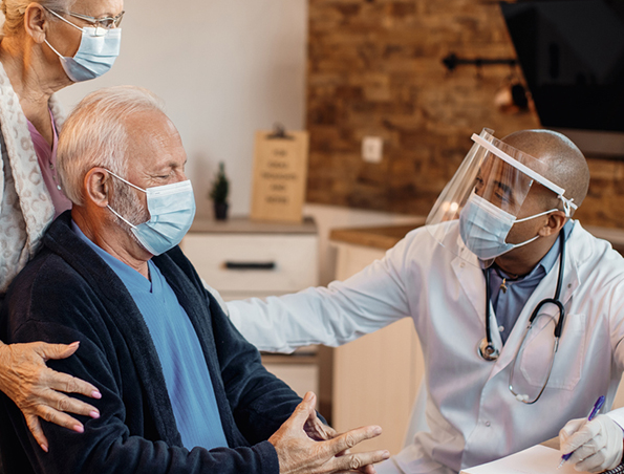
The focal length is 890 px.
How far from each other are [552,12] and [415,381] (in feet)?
4.49

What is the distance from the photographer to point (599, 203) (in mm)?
3310

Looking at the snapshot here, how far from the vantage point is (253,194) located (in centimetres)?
387

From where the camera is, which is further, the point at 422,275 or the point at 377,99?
the point at 377,99

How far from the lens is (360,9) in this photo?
4081 mm

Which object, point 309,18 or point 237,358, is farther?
point 309,18

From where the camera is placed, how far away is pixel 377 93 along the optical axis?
405 centimetres

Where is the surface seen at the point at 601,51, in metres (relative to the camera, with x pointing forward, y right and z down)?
(2.98, 0.97, -0.62)

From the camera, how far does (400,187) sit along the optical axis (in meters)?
3.99

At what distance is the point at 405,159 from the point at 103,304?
2.63m

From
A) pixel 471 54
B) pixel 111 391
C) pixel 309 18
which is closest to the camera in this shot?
pixel 111 391

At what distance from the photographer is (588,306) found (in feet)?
5.73

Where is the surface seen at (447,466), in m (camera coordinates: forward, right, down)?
(1.93, 0.29, 0.50)

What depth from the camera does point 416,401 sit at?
2192 millimetres

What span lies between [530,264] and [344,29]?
8.35 feet

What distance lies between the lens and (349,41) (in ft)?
13.6

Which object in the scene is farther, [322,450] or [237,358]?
[237,358]

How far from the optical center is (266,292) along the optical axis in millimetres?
3546

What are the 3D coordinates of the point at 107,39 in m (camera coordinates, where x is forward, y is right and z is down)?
(1.68, -0.39, -0.38)

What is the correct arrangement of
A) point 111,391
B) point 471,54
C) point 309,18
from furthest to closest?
point 309,18, point 471,54, point 111,391

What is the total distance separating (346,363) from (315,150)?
4.20 feet

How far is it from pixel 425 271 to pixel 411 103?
6.67 feet

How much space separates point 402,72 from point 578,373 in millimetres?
2400
